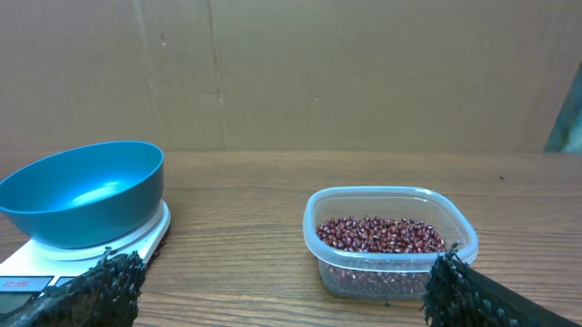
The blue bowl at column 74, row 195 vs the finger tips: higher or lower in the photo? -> higher
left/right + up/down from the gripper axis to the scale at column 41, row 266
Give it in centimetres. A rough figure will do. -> left by 27 and down by 16
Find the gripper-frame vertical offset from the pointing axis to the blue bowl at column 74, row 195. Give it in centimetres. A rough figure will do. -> down by 13
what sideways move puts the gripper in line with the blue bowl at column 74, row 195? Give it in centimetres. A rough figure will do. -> left by 29
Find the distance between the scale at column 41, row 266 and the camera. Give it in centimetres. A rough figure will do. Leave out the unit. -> 31
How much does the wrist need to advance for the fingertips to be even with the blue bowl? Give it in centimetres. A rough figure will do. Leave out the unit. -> 26
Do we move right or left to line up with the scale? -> left
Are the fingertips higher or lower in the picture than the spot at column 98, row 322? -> higher
